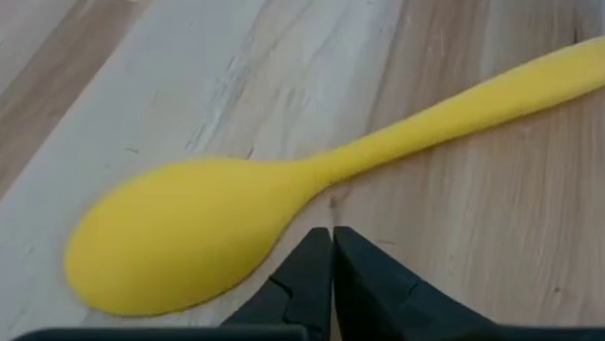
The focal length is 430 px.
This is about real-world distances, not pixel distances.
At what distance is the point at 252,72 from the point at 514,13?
10.9cm

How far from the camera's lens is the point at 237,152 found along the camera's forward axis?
0.445ft

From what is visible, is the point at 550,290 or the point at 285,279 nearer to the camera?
the point at 285,279

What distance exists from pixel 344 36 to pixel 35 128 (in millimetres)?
114

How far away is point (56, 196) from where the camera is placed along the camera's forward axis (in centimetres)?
12.6

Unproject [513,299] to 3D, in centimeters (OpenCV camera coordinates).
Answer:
(5.6, 3.4, 11.3)

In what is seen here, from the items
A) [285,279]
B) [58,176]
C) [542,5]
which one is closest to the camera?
[285,279]

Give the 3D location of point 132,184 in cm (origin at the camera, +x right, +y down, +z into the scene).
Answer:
(-4.9, 0.4, 12.2)

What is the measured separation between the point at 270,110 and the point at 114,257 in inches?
2.64

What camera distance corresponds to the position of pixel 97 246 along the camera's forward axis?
0.113 m

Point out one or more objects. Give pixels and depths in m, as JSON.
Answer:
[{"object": "handle", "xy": [304, 200], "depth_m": 0.125}]

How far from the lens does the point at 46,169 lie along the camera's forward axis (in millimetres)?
131

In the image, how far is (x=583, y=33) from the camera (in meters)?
0.168

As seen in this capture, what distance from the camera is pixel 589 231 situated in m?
0.124

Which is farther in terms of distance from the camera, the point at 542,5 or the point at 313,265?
the point at 542,5

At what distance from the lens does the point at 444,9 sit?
0.174 m

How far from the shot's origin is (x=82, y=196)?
0.414ft

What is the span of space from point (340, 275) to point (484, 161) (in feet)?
0.242
